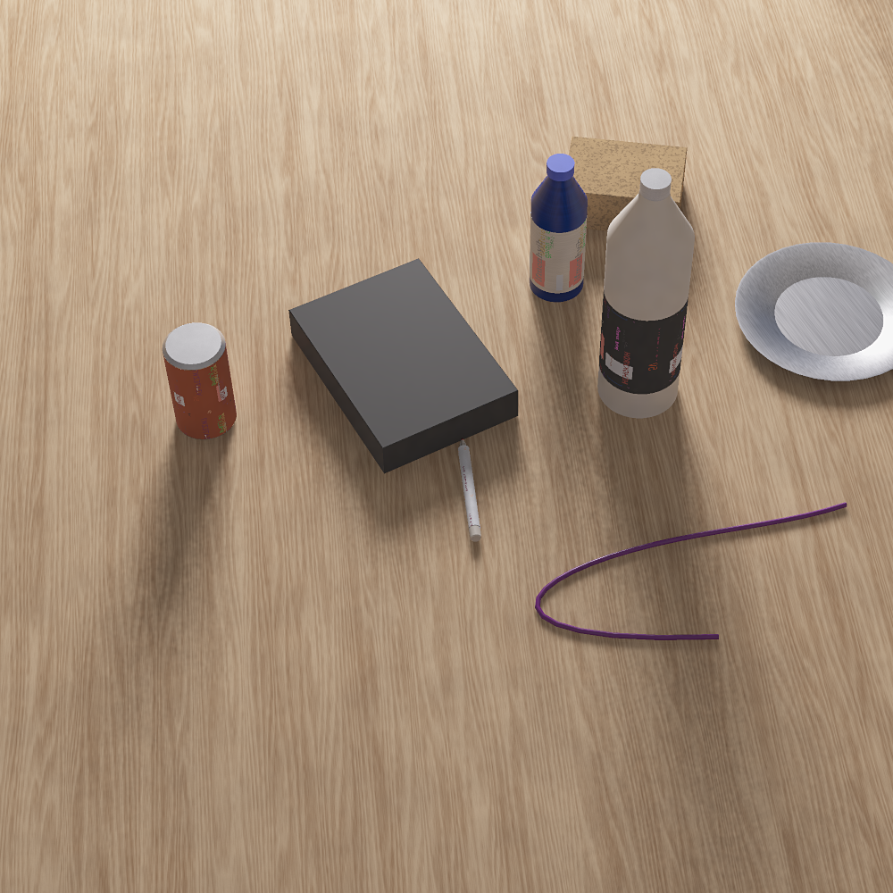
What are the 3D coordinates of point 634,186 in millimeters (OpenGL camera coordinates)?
(218, 301, -2270)

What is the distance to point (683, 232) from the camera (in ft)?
6.39

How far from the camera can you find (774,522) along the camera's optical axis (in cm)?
202.6

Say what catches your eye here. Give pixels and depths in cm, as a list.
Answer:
- box [403, 364]: 212.1 cm

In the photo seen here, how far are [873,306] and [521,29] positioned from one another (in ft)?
2.08

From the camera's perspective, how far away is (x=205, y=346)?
203.7 cm

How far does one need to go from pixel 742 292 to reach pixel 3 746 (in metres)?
0.95

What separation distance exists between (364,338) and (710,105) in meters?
0.60

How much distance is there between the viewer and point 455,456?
2.10 m

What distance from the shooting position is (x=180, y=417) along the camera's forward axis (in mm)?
2095

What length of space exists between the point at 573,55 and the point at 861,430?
688 mm

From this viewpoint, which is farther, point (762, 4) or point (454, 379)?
point (762, 4)

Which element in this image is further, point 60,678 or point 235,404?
point 235,404

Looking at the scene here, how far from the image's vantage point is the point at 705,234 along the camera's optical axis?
2299 mm

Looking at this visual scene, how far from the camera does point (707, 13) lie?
255.5cm

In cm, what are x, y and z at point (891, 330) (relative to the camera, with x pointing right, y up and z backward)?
(49.7, 12.9, -218.7)

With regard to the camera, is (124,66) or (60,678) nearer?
(60,678)

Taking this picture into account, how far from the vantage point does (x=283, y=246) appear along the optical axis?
229.9 centimetres
